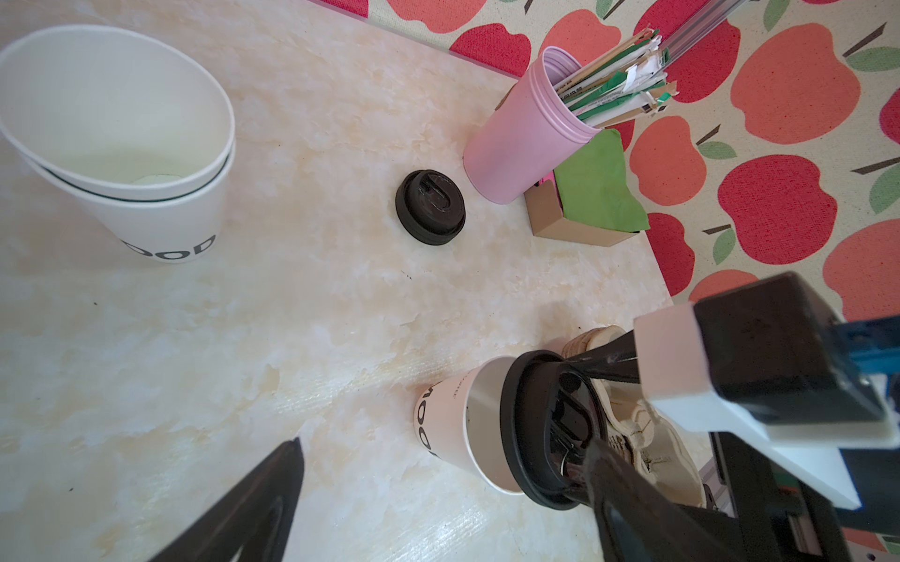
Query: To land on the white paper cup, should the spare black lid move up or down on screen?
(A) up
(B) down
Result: B
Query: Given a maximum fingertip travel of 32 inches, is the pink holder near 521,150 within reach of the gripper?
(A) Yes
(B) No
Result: A
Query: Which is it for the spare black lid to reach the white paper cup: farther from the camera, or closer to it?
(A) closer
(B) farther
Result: A
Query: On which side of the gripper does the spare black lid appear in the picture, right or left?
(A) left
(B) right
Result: A
